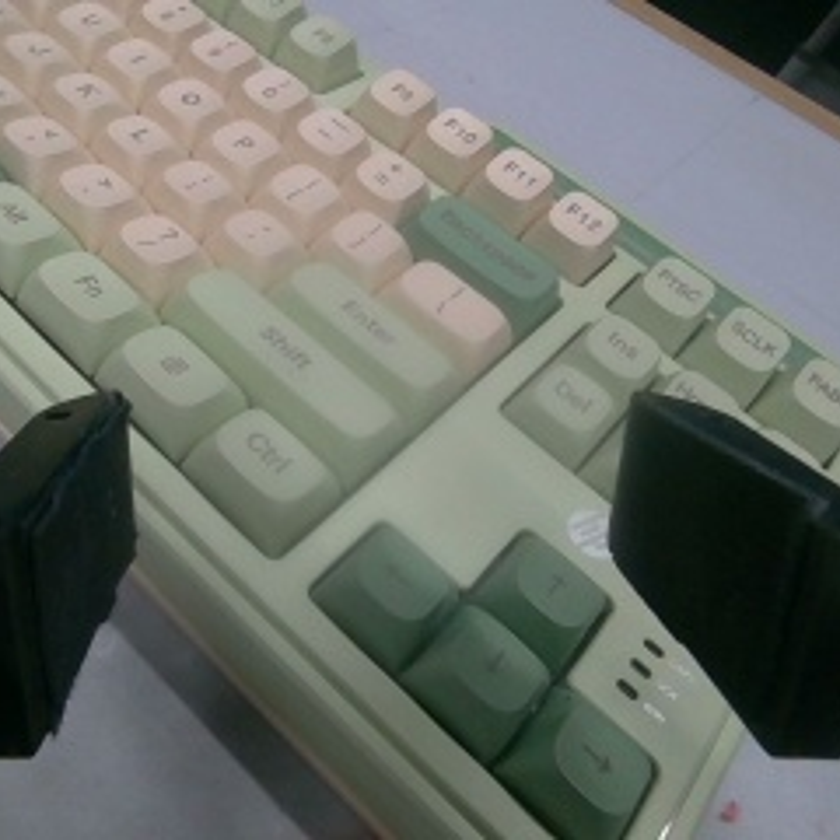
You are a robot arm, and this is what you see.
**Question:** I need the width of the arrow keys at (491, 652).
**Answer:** approx. 16 mm

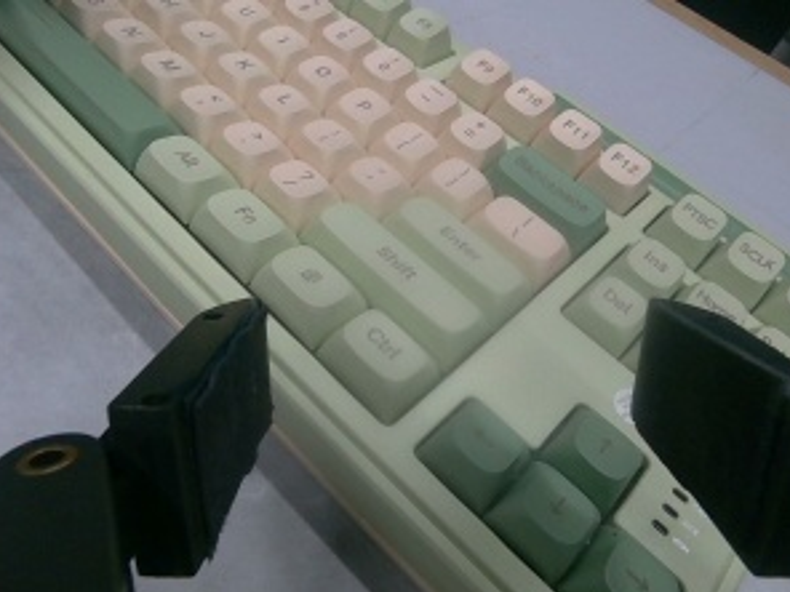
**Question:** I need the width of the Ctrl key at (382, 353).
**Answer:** approx. 22 mm

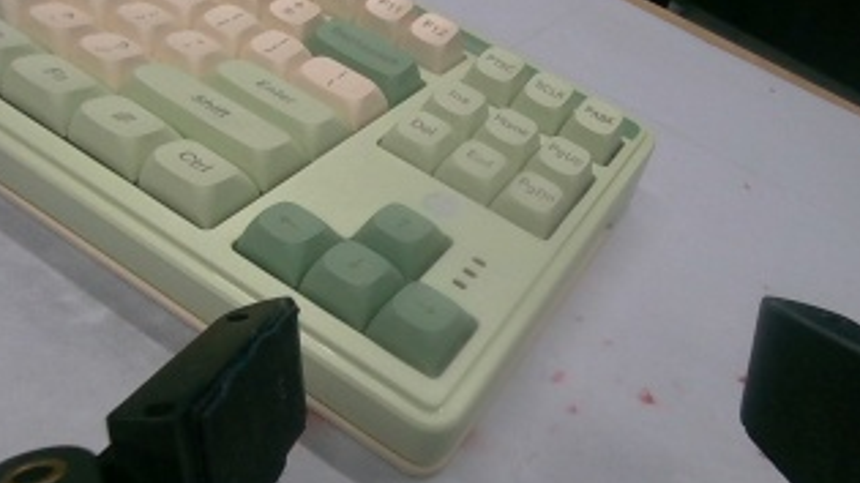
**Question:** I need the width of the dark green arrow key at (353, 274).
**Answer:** approx. 17 mm

